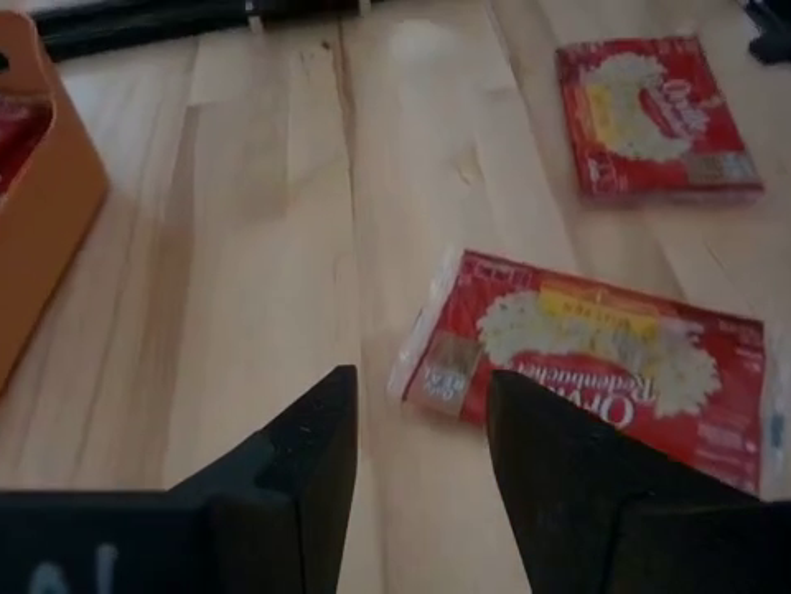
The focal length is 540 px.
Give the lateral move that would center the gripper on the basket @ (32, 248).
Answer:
Something like 23.4 cm to the left.
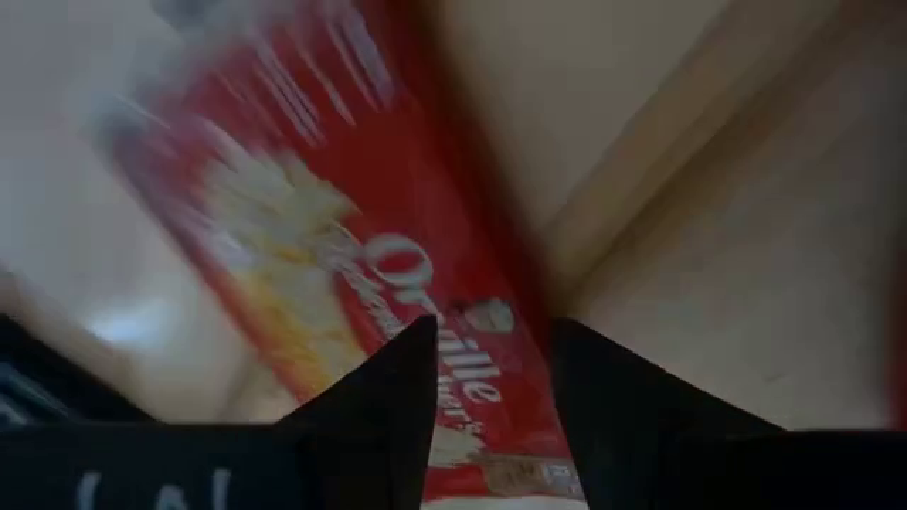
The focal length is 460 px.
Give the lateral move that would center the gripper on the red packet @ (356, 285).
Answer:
Something like 3.7 cm to the left.
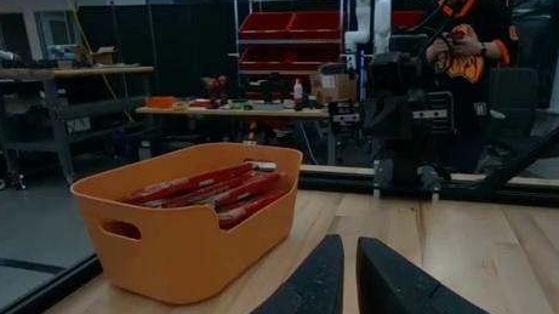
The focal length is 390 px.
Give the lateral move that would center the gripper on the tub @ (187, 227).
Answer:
Something like 14.1 cm to the left.
